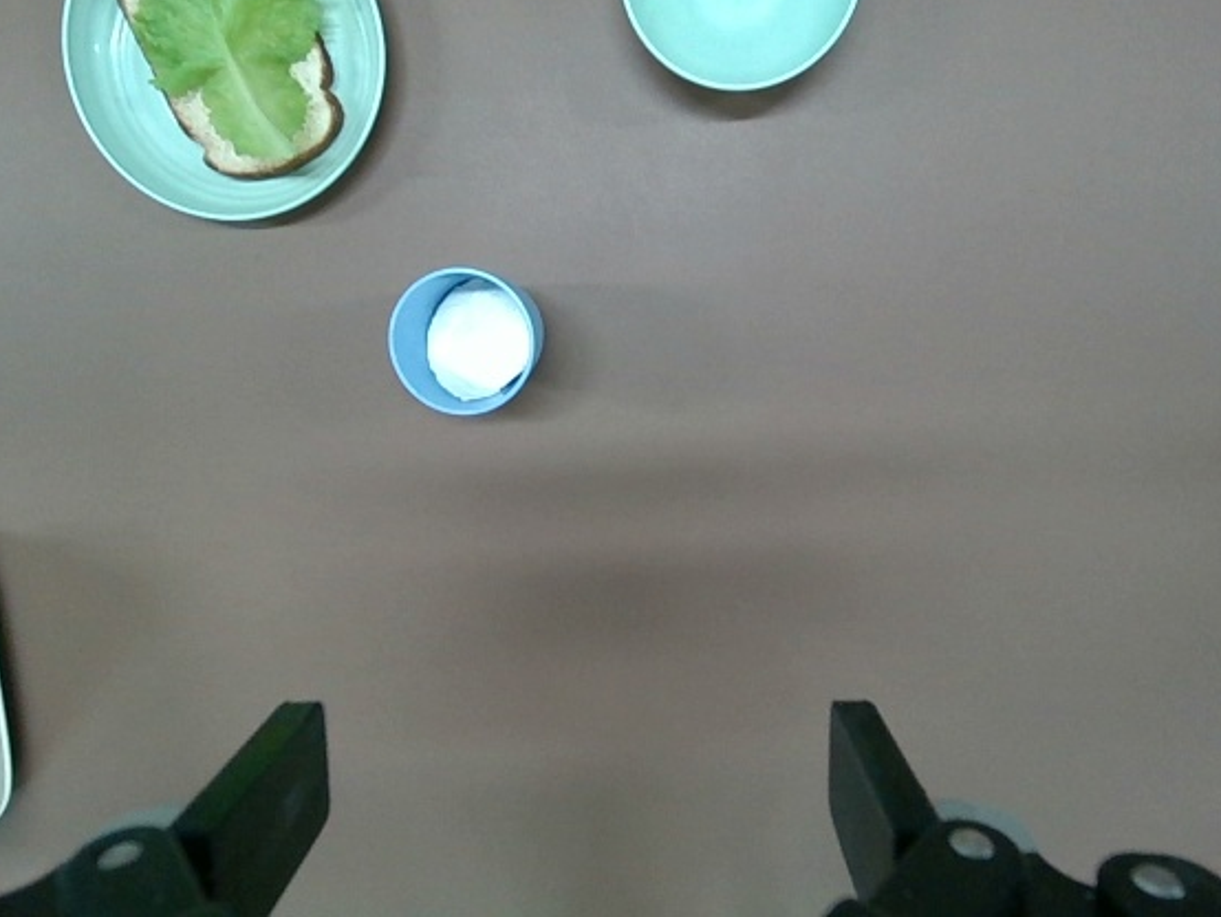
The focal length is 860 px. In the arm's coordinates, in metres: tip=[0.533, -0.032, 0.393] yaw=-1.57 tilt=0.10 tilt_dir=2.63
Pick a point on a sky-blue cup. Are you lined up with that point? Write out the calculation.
Sky-blue cup: pixel (415, 311)
Where the gripper would land: (649, 385)
Gap right in the image ≈ -0.136 m
Gap up in the image ≈ 0.054 m
Image right, in the arm's axes = (cos(yaw), sin(yaw)) = (cos(-1.57), sin(-1.57)) = (0.001, -1.000)
Image up, in the arm's axes = (-sin(yaw), cos(yaw)) = (1.000, 0.001)
Move = gap right * image right + gap up * image up = -0.136 * (0.001, -1.000) + 0.054 * (1.000, 0.001) = (0.054, 0.136) m
Target = tip + move = (0.533, -0.032) + (0.054, 0.136) = (0.587, 0.104) m
Length of the move = sqrt(0.054^2 + 0.136^2) = 0.146 m
Lined up (within 0.02 m)? 0.146 >= 0.02, so no
